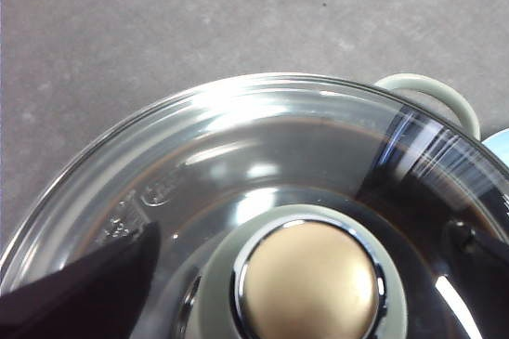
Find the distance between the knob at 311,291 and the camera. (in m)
0.12 m
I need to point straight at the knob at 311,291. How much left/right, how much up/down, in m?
right 0.00 m, down 0.01 m
